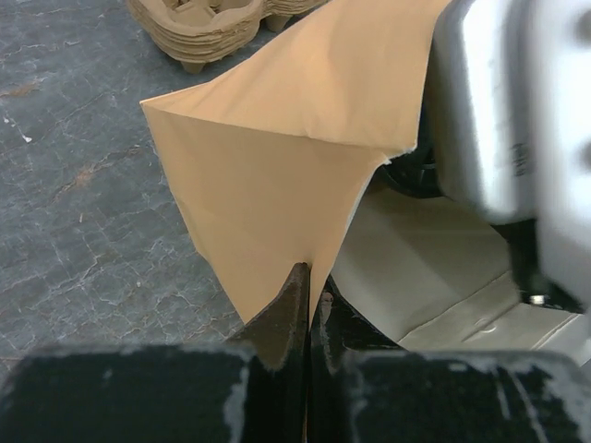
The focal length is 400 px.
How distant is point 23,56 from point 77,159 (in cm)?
11.6

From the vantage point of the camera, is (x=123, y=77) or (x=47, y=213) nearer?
(x=47, y=213)

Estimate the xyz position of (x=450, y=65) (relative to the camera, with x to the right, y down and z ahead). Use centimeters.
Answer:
(2.7, -2.7, 6.8)

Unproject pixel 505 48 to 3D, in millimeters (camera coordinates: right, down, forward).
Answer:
(35, -29, 64)

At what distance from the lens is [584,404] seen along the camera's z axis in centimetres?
3.0

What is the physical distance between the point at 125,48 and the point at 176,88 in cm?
6.4

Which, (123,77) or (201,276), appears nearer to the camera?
(201,276)

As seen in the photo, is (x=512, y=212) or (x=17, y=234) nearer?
(x=512, y=212)

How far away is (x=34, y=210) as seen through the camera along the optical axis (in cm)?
32.4

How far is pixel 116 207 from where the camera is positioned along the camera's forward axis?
338mm

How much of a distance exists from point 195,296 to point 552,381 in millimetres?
314

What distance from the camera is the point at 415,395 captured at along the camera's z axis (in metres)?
0.031

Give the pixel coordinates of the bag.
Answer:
(287, 157)

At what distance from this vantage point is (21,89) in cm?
35.8

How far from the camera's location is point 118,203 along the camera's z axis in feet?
1.113

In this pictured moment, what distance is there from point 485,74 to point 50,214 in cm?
34.6

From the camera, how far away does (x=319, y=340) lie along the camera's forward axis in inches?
3.20

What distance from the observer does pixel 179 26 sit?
0.326 m
